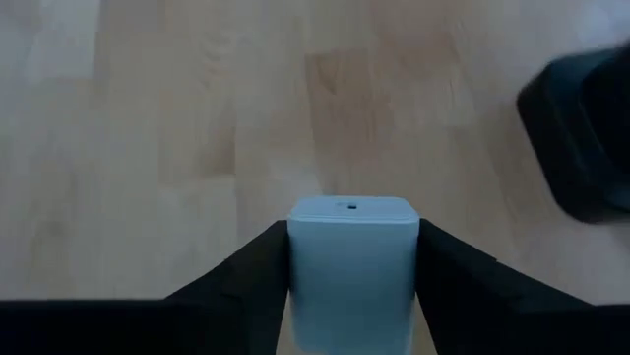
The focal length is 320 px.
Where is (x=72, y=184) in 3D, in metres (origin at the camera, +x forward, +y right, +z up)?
(0.166, -0.129, -0.003)

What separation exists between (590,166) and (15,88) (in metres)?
0.302

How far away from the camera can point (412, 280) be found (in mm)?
88

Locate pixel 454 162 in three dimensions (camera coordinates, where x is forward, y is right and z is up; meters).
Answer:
(0.157, 0.067, 0.008)

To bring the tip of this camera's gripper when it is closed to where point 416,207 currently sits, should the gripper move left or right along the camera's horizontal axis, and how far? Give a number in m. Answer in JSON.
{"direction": "right", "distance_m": 0.036}

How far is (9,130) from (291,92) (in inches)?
6.34

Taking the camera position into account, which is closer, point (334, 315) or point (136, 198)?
point (334, 315)

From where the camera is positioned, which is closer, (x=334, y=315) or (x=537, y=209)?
(x=334, y=315)

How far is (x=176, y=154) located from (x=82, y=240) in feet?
0.201

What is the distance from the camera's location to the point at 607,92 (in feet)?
0.425

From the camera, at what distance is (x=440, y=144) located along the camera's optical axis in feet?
0.528

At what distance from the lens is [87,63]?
7.46 inches

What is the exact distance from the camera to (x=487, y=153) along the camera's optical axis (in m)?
0.158

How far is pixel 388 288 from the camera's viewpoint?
0.086 metres

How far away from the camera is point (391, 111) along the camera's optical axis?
16.8cm

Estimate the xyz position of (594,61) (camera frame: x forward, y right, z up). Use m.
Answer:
(0.144, 0.126, 0.053)

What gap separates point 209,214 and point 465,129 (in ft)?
0.444

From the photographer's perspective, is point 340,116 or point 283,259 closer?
point 283,259

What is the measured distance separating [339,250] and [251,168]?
9.1cm

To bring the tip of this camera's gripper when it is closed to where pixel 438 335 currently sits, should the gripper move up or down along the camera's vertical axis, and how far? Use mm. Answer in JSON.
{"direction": "down", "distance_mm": 22}

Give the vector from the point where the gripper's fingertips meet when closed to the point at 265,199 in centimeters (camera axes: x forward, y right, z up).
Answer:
(4.8, -3.7, 0.8)

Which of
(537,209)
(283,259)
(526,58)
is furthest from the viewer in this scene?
(526,58)

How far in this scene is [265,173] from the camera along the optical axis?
0.161 meters

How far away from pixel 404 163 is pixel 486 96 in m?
0.059

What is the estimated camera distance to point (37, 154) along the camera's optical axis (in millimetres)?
173

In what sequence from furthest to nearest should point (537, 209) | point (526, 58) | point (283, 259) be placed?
1. point (526, 58)
2. point (537, 209)
3. point (283, 259)

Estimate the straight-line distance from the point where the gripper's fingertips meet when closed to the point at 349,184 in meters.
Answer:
0.050
